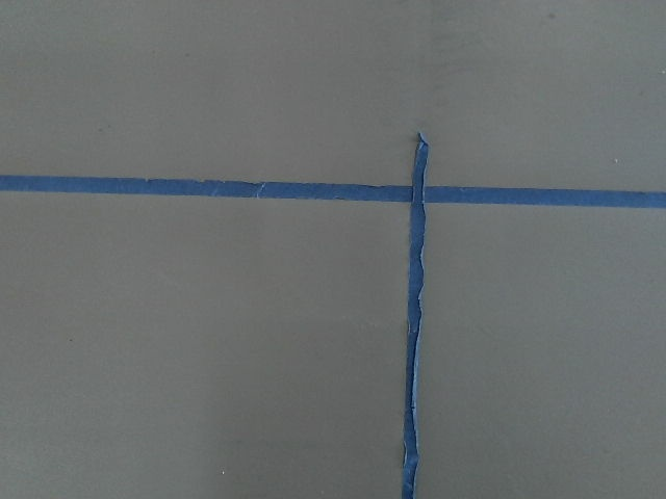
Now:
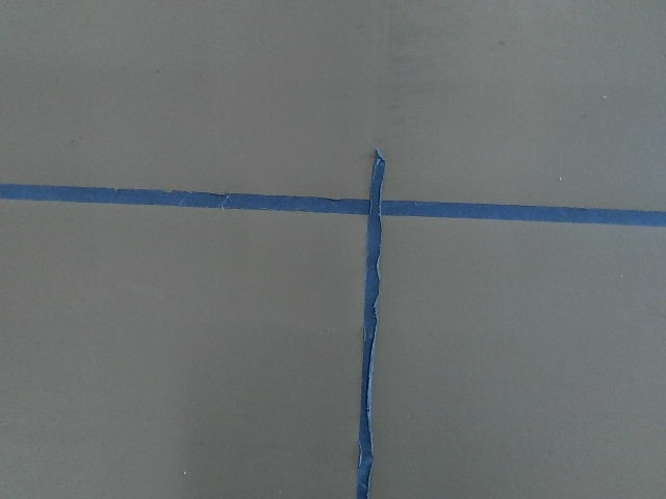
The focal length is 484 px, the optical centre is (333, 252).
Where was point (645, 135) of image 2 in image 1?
out of view
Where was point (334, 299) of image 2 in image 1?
[376, 292]
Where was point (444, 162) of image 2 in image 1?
[492, 145]
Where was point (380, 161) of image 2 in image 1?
[423, 145]
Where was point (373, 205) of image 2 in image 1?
[416, 191]
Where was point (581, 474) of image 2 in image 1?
[638, 473]
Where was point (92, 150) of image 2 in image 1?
[121, 138]
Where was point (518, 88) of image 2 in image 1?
[570, 65]
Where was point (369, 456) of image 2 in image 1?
[415, 455]
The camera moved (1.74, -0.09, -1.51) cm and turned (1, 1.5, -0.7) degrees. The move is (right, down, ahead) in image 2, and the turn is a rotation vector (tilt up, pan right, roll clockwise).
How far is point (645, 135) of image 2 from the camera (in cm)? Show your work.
Same point in image 1: out of view, so can't triangulate
Depth ≈ 31.6 cm
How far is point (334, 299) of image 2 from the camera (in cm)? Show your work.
Same point in image 1: (376, 292)
Lens distortion: small
With the camera's turn undone = (376, 292) rotated by (-1, -1.5, 0.7) degrees = (363, 301)
Parallax in x = 363 − 334 = 29 px
Pixels from centre = 363 − 333 = 30 px
Depth = (focal length × move right − pixels from centre × move ahead) / parallax = (484 × 1.74 − 30 × (-1.51)) / 29 = (842.16 − (-45.3)) / 29 = 887.46 / 29 = 30.6 cm
